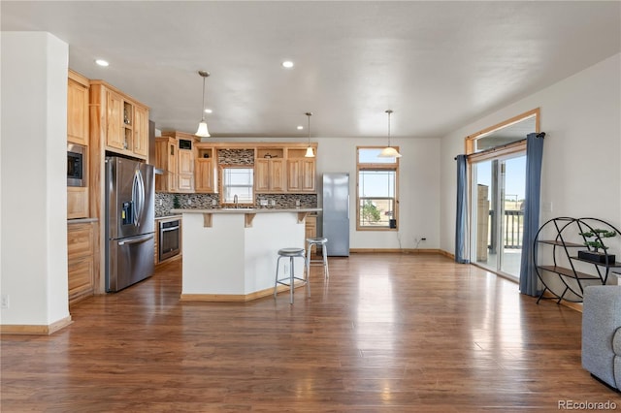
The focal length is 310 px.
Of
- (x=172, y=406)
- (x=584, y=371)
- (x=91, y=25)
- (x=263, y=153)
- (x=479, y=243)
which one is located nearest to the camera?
(x=172, y=406)

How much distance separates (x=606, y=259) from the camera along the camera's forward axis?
307cm

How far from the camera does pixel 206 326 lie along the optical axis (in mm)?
3070

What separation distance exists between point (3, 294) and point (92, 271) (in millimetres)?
1151

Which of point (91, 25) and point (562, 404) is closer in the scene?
point (562, 404)

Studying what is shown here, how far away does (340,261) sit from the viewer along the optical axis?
6500 mm

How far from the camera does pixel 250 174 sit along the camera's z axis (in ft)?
25.0

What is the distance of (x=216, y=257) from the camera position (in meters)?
3.84

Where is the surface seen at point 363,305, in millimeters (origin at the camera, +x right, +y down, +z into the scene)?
(617, 1161, 3668)

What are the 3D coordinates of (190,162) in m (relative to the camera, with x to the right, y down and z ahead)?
(-2.73, -1.01, 7.16)

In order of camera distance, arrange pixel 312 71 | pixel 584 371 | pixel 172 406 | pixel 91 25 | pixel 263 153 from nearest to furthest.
pixel 172 406 < pixel 584 371 < pixel 91 25 < pixel 312 71 < pixel 263 153

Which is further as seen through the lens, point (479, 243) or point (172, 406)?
point (479, 243)

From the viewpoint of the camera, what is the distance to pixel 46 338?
2.78 meters

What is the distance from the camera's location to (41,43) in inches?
113

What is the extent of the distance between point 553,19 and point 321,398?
3376mm

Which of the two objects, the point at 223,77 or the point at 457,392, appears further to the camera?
the point at 223,77

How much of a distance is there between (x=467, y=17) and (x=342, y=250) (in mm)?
5121

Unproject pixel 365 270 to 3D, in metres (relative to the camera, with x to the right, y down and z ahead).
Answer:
(0.98, 1.14, 5.61)

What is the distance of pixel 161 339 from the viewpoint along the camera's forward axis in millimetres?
2764

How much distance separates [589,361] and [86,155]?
5349 mm

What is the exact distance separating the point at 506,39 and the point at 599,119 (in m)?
1.52

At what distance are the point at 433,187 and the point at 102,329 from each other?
6.94 metres

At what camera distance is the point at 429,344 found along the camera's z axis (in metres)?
2.69
